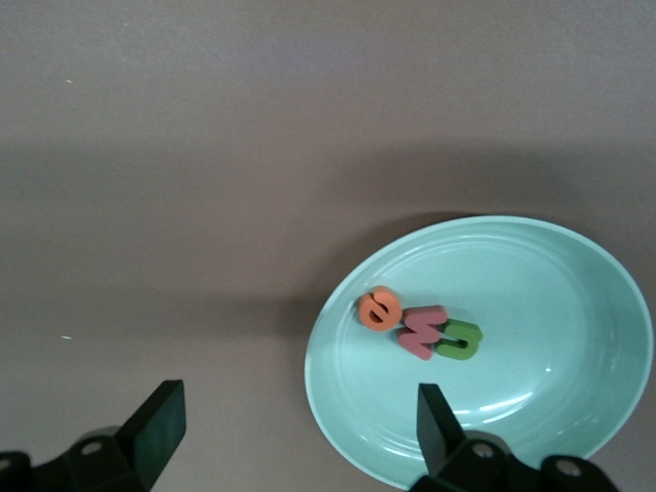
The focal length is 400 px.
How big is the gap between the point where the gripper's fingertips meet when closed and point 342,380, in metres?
0.096

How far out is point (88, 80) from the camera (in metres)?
0.207

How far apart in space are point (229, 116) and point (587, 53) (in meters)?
0.183

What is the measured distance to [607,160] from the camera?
0.692ft

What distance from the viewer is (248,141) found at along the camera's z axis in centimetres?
21.5

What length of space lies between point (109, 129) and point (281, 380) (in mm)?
187

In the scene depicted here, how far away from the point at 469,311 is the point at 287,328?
114 millimetres

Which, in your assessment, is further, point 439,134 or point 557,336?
point 557,336

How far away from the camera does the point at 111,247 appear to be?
0.786 feet

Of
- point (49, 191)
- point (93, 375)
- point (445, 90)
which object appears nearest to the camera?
point (445, 90)

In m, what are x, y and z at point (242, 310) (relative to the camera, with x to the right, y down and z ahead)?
(-0.056, 0.040, 0.252)

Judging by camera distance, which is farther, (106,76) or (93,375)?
(93,375)

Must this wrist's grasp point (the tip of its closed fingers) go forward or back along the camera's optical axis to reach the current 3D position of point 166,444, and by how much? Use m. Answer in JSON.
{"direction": "back", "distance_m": 0.031}

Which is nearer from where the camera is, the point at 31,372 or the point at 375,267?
the point at 375,267

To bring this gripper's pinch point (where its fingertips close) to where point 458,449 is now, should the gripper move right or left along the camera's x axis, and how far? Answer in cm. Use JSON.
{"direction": "right", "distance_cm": 4.5}

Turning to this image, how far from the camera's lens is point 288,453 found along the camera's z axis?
294 millimetres

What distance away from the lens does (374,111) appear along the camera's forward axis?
0.207m

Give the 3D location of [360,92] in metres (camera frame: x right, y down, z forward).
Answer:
(0.015, -0.080, 0.204)

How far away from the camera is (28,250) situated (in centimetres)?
24.3

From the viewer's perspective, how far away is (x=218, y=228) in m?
0.233

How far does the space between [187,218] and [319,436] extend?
0.180 meters

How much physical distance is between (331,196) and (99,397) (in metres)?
0.222

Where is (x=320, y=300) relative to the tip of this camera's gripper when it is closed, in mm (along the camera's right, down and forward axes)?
(4, -27, 84)

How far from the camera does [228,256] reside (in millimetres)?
239

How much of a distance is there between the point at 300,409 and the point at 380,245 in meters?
0.134

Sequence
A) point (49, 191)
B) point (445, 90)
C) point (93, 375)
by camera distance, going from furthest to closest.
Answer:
point (93, 375)
point (49, 191)
point (445, 90)

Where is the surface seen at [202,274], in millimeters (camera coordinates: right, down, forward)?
(-79, 16, 244)
